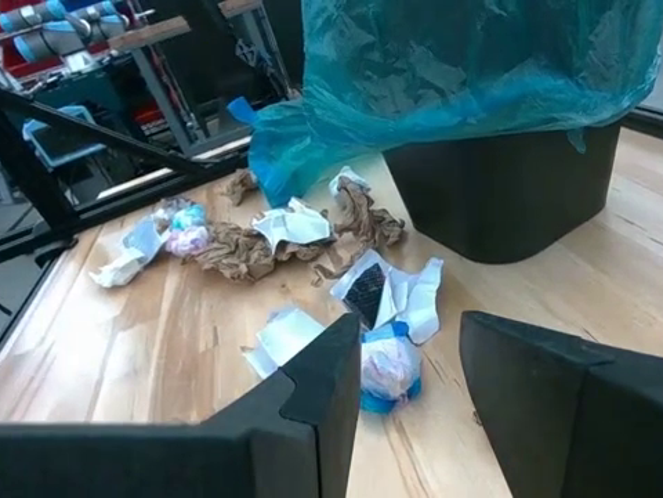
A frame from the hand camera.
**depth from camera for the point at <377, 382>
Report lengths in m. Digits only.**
0.266

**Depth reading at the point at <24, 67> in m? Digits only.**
2.354

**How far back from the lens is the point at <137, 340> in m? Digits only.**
0.436

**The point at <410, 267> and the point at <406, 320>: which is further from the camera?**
point at <410, 267>

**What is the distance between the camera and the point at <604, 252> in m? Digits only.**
0.327

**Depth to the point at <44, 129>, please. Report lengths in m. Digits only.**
2.366

